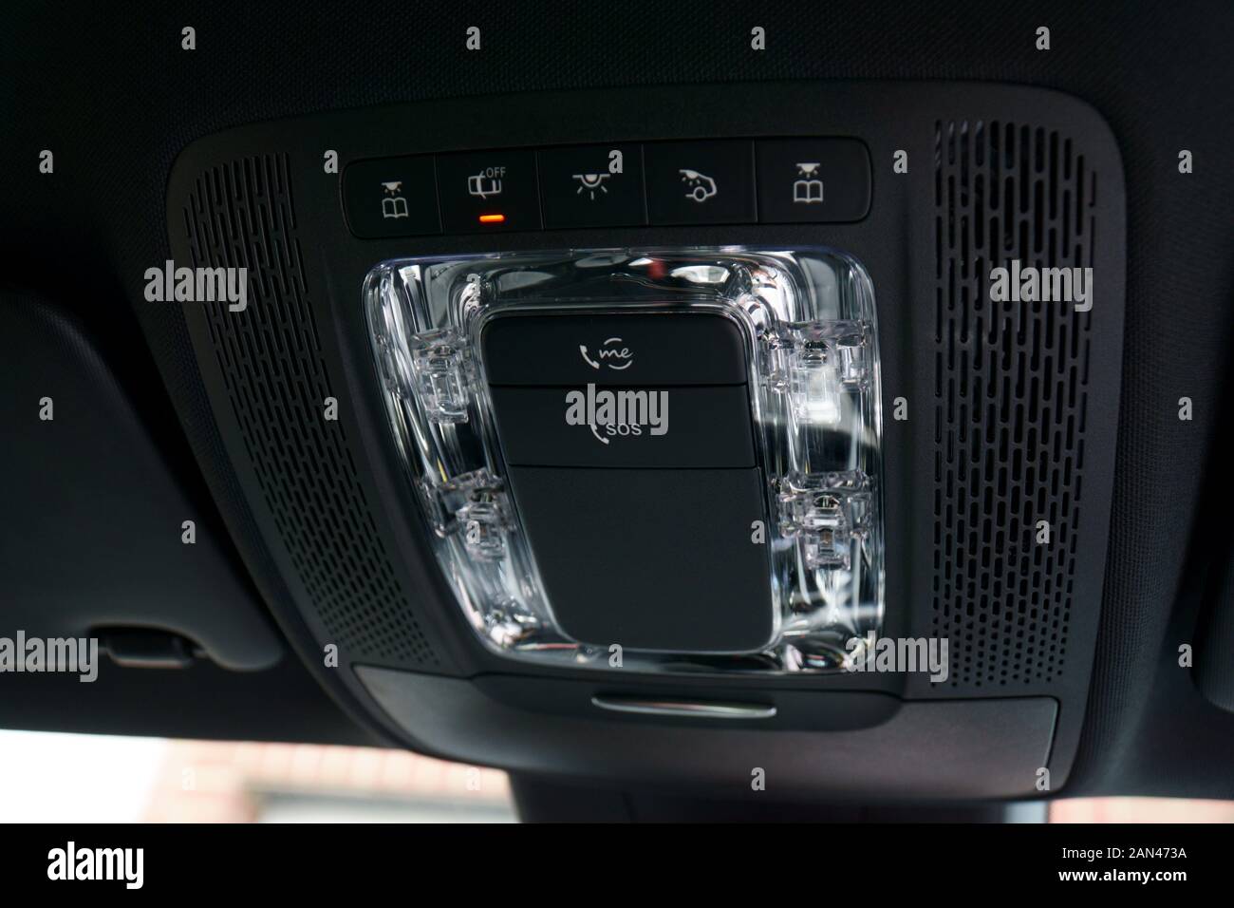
### In the real world, how wide is the clear plastic lens? Tell me briefly.
Around 121mm across.

### Set the gripper width for the overhead console: how wide is it? Tell me briefly.
The overhead console: about 213mm.

### Guess the length of the row of buttons. Tell me briefly.
111mm.

### From the image, estimate how long the speaker grille at pixel <1007, 403> really is. Tell me briefly.
122mm, roughly.

### What's the depth to the row of buttons? Tell me briefly.
Approximately 346mm.

### Could you estimate how far the clear plastic lens is from the camera? Tell me briefly.
382mm or so.

